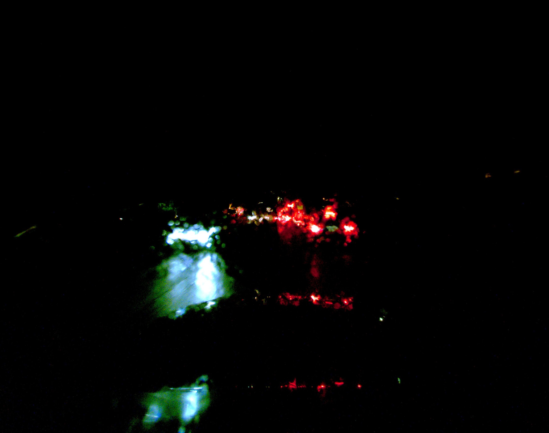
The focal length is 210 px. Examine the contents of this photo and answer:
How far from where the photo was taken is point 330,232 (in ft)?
30.4

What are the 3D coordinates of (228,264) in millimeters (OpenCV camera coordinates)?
(-1674, 1613, 6824)

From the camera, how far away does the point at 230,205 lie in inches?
2321

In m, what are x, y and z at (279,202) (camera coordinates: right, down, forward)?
(0.22, -4.07, 64.33)

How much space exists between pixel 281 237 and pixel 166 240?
7685 mm

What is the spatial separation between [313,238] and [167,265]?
5.87m

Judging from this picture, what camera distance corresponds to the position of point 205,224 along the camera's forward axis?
42.5ft

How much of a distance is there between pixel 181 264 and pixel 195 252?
3.81 m

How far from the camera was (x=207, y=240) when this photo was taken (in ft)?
35.0

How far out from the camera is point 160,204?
49.2 metres

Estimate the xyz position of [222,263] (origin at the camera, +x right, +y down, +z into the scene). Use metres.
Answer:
(-1.82, 1.58, 6.75)

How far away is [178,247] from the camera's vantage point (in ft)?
33.5

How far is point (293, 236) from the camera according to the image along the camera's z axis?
14.5 meters

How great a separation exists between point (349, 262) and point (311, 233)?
9.99 feet

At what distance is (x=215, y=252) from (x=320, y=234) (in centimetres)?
467

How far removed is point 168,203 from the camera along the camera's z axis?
165 feet

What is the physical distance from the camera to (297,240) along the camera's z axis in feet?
41.7
